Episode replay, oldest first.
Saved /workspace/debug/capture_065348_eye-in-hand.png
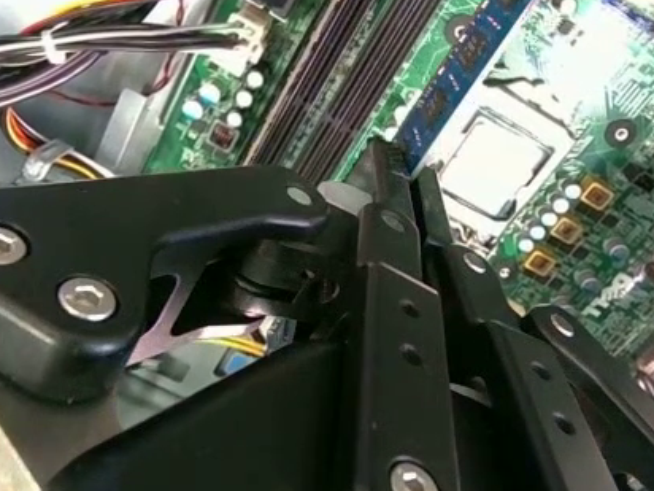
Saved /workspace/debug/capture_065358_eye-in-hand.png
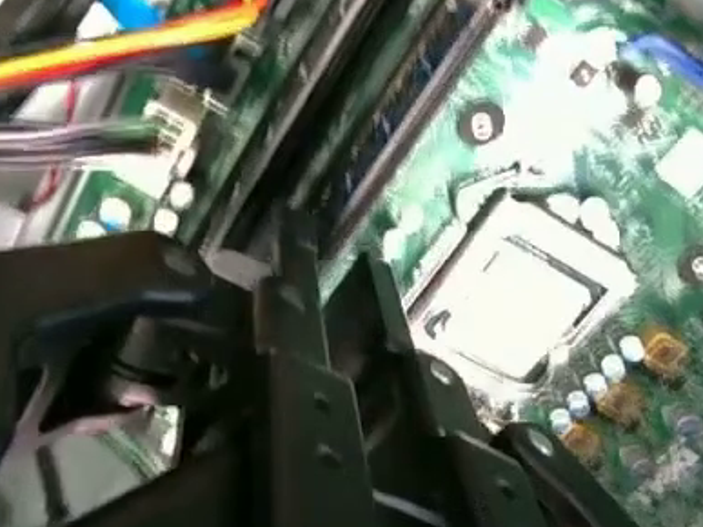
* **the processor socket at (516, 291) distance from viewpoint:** 203 millimetres.
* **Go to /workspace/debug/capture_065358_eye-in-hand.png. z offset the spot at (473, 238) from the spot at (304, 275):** 60 millimetres.
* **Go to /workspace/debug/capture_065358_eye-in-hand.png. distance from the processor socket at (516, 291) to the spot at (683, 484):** 99 millimetres.
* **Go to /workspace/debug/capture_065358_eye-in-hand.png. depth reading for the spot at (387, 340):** 132 millimetres.
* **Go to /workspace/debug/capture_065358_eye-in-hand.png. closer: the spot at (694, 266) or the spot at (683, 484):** The spot at (694, 266).
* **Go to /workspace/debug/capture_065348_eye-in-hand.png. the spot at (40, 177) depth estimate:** 233 millimetres.
